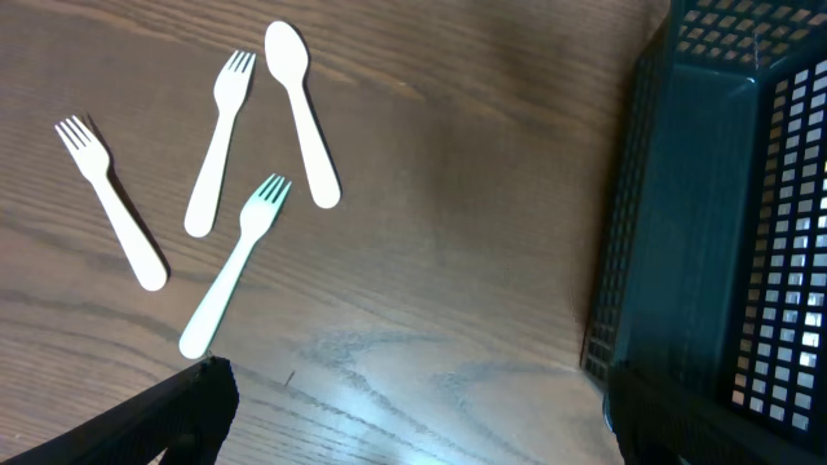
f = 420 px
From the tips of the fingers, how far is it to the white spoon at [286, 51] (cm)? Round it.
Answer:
33 centimetres
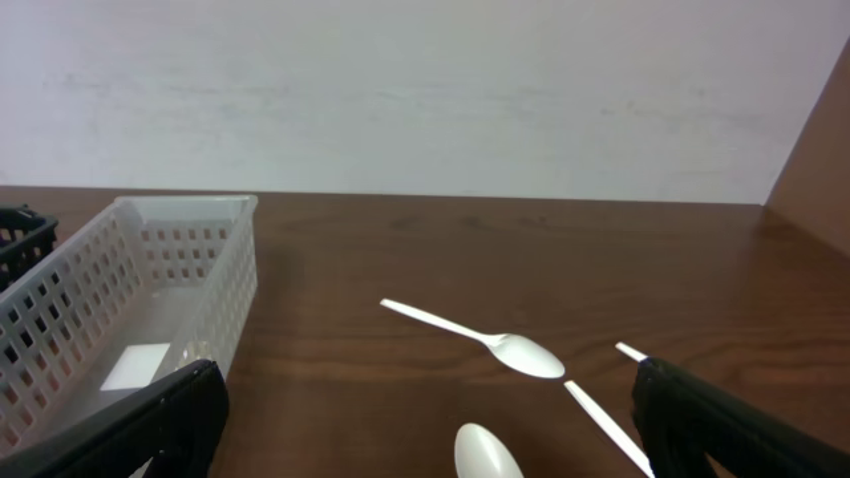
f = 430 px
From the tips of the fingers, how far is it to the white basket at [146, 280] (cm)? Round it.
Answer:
40 centimetres
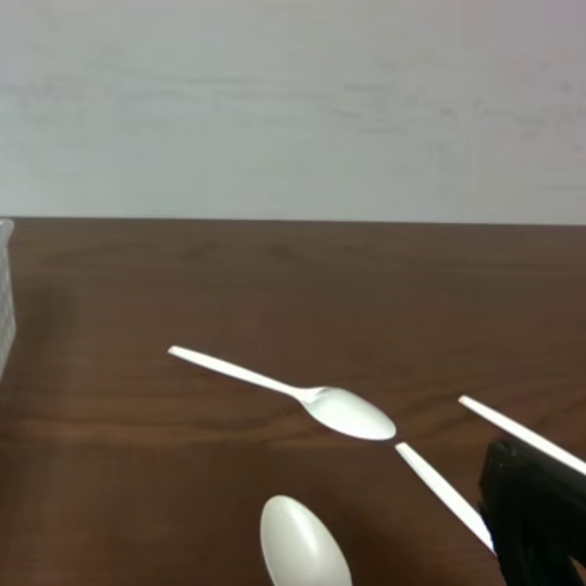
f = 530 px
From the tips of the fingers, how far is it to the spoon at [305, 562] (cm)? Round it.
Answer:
19 centimetres
